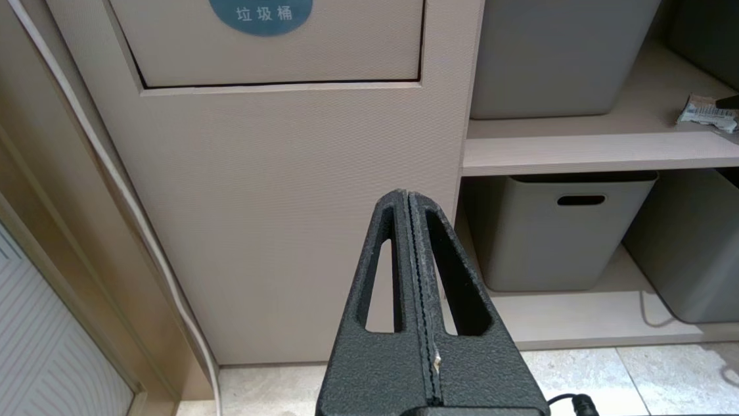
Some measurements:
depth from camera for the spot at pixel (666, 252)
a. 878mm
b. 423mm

a.

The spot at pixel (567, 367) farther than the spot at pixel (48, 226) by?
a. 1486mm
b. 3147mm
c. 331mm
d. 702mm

c.

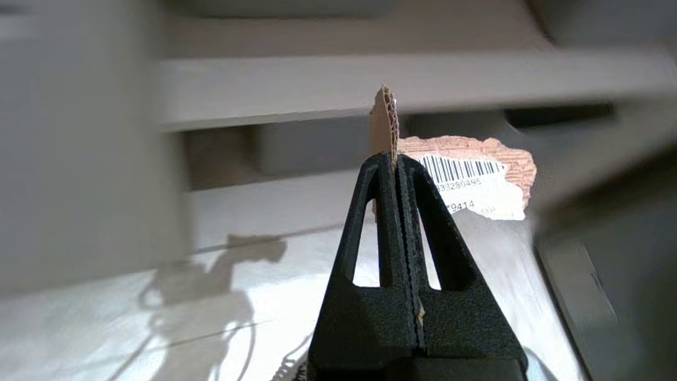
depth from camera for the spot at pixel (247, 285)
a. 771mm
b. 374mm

a.

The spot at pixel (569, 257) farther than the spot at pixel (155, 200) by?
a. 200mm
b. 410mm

b.

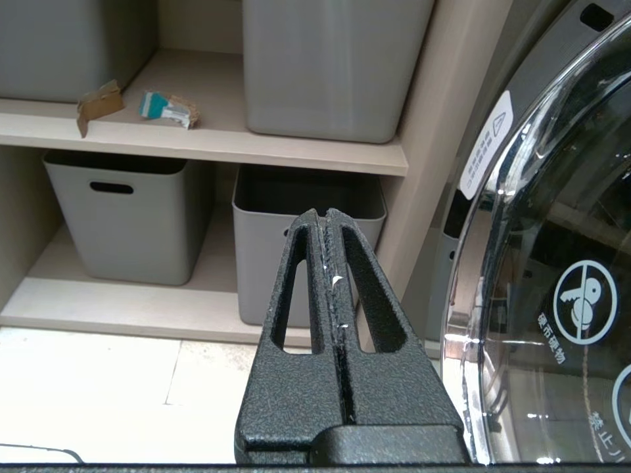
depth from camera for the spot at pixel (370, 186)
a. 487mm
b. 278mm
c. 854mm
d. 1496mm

c.

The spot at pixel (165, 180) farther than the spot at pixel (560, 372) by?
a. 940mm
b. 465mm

b.

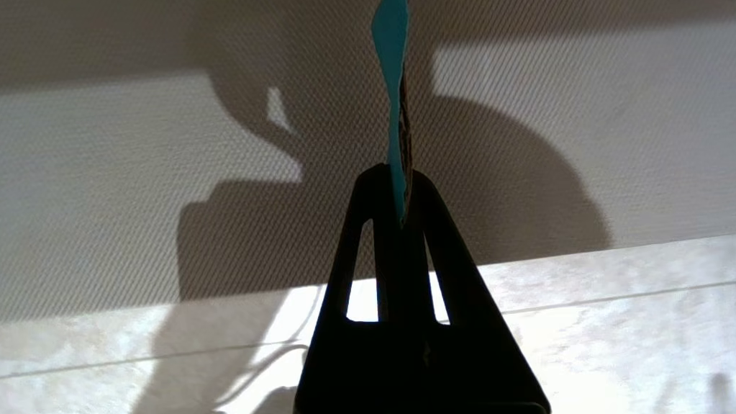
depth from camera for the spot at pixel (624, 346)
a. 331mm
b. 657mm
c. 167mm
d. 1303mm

b.

